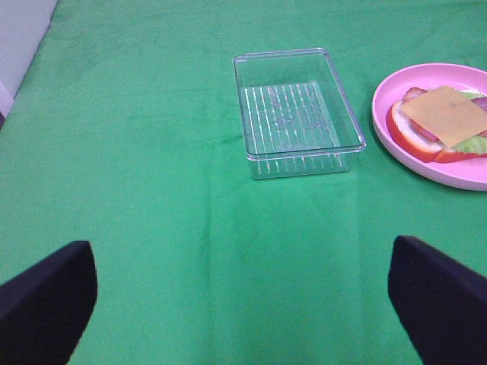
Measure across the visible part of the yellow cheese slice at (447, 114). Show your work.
Physical span ≈ 7.9 cm
Endpoints: (422, 95), (474, 134)
Apparent span = √((474 - 422)² + (134 - 95)²) = 65 px
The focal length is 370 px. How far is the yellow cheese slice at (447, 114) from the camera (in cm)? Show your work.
Distance from the camera = focal length · physical span / apparent span = 370 · 7.9 / 65 = 45.0 cm
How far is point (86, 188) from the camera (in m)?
0.44
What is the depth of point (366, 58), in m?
0.59
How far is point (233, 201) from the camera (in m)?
0.43
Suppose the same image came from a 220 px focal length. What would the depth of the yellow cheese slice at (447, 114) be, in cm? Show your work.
Distance from the camera = focal length · physical span / apparent span = 220 · 7.9 / 65 = 26.7 cm
